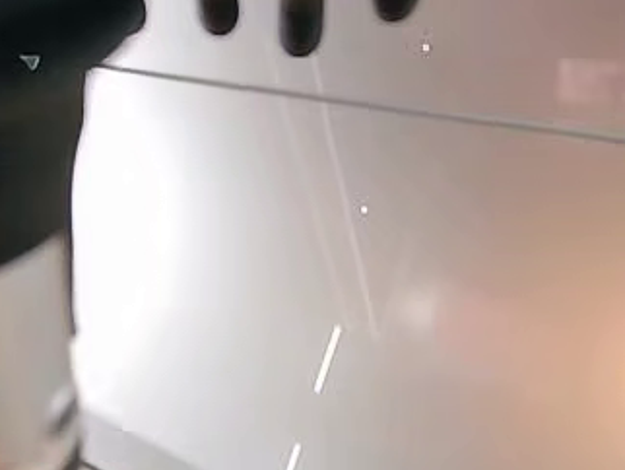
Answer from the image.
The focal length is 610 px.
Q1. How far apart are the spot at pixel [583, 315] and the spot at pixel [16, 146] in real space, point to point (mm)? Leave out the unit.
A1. 548

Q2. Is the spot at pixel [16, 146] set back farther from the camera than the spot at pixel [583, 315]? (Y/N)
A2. N

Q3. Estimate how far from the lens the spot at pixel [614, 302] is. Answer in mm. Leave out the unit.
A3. 546

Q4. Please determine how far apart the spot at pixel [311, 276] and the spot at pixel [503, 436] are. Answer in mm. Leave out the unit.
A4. 203

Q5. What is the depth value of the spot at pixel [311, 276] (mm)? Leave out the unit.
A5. 601

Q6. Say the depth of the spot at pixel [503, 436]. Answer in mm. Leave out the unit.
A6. 502

